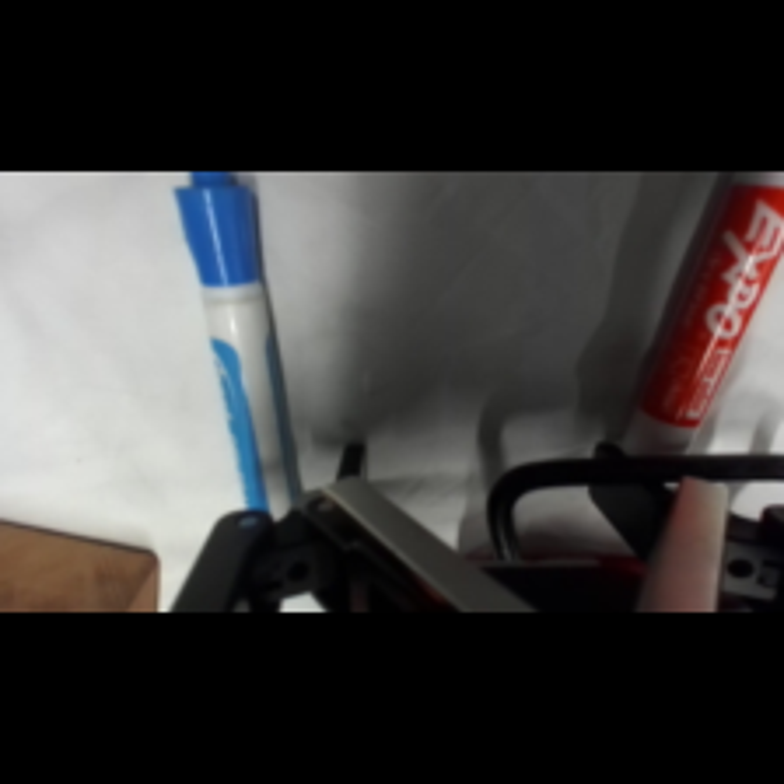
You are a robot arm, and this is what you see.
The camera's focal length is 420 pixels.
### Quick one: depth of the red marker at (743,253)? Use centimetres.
Approx. 11.4 centimetres.

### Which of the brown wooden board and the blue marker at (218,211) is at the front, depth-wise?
The blue marker.

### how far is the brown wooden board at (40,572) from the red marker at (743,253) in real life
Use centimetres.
Approx. 25.3 centimetres.

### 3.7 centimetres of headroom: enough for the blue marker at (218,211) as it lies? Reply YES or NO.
YES.

